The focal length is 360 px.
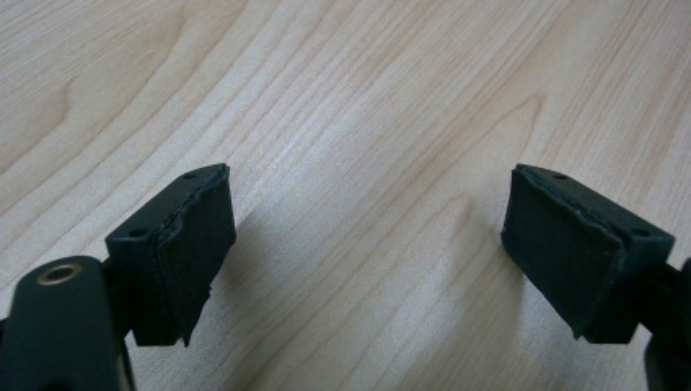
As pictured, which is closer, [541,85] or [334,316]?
[334,316]

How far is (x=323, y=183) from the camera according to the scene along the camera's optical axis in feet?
0.371

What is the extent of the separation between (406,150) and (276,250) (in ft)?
0.174

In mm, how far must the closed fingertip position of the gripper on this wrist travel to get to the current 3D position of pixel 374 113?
30

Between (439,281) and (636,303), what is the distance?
0.153ft

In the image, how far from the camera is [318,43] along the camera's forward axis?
137 mm

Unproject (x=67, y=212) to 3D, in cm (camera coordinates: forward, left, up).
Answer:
(10.8, 8.6, -0.5)

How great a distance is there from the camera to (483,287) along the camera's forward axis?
3.98 inches

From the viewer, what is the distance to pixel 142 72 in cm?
13.0

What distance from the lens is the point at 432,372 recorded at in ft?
0.304

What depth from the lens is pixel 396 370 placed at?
93 mm

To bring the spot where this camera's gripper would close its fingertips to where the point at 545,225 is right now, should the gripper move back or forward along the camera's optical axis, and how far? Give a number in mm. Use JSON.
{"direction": "back", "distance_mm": 30}

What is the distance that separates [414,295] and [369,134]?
0.055 metres

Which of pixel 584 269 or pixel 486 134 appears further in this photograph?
pixel 486 134

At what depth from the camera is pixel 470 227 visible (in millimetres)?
108

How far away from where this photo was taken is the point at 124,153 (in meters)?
0.117

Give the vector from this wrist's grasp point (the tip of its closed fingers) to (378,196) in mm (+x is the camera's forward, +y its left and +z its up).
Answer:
(4, -6, -5)

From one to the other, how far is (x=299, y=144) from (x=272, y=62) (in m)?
0.038

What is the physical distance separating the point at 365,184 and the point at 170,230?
62mm

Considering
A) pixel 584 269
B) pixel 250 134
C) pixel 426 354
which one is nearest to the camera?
pixel 584 269

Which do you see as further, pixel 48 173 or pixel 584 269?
pixel 48 173

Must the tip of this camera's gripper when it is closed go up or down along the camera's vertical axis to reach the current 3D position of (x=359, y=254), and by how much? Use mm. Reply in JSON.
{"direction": "down", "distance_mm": 22}

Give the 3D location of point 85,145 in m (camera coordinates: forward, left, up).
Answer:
(0.118, 0.087, 0.017)

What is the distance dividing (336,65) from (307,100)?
19mm

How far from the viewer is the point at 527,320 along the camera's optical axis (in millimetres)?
98

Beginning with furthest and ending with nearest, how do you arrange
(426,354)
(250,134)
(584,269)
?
(250,134)
(426,354)
(584,269)

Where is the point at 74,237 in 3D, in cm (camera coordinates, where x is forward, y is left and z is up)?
(10.5, 8.2, -1.2)
